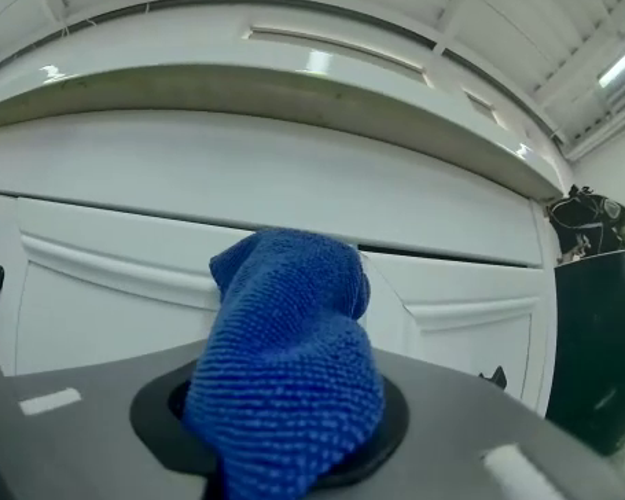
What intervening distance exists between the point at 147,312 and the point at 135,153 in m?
0.114

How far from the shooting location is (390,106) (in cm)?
13.4

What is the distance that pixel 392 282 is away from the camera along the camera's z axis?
13.3cm

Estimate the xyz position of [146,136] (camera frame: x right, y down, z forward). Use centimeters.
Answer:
(-12.3, -8.5, 11.1)

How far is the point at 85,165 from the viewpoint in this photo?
92 millimetres

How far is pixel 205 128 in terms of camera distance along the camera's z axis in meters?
0.125

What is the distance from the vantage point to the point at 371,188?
151 millimetres

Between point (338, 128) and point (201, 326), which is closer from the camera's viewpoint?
point (201, 326)

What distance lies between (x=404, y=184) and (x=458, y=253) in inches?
2.82

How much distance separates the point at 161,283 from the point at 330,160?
14.1 centimetres

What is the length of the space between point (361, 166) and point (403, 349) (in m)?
0.131

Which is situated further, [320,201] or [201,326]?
[320,201]

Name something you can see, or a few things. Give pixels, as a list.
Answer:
- cloth (286, 379)

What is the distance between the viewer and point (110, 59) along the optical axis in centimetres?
7.5

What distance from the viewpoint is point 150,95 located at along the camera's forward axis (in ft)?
0.339

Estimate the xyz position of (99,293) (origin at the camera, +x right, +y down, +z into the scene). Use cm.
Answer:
(-12.8, 3.1, 8.7)

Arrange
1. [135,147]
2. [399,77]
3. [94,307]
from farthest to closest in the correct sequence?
[399,77]
[135,147]
[94,307]

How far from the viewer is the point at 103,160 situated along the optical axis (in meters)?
0.098
